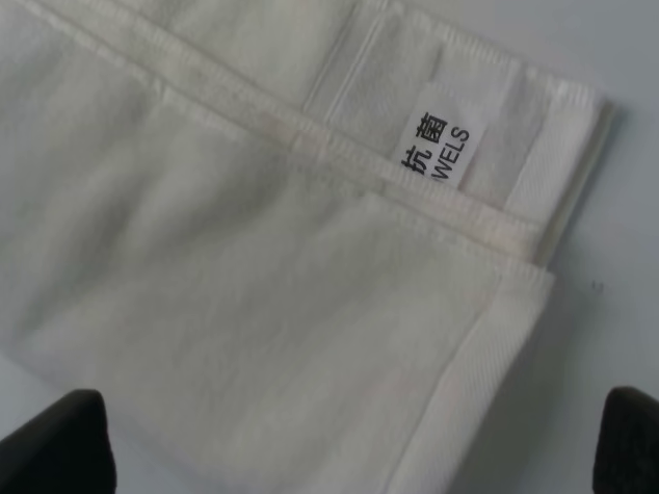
Is the camera more than 0.51 m away from the small white label at [438, 147]? Reply YES or NO.
NO
what is distance between the point at [375, 367] and the small white label at [438, 147]
Roughly is fine. Tell me briefly.
Best guess: 0.09 m.
How far off is the towel at [236, 288] from whoever took this picture? Roughly is fine. Answer in a sentence.
It's about 0.26 m away.
Compute the depth of the point at [262, 286] in camera coordinates. Roughly is fine. Answer in a sentence.
It's roughly 0.26 m from the lens.
How far is the point at [375, 367] from where the picture was taken? Roughly is fine. Tell me briefly.
About 0.25 m.
